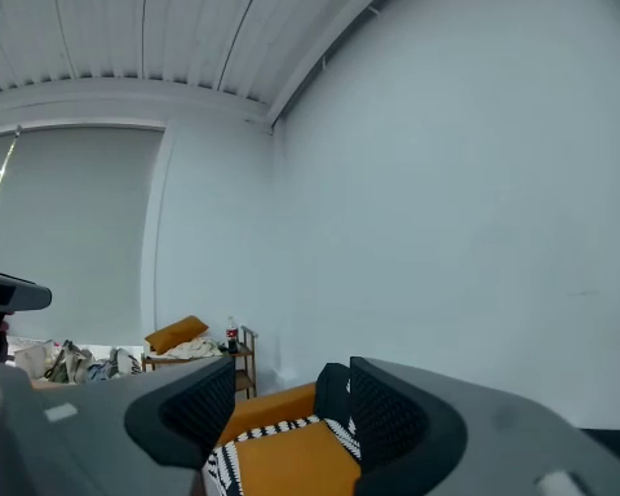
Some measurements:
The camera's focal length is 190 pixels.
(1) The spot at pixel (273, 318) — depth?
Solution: about 151.3 cm
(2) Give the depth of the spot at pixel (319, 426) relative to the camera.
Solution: about 64.9 cm
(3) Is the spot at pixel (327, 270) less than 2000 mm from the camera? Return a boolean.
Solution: true
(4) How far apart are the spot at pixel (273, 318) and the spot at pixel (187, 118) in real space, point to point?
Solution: about 196.1 cm
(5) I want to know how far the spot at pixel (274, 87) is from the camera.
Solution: about 158.9 cm
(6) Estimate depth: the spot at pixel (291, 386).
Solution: about 124.5 cm
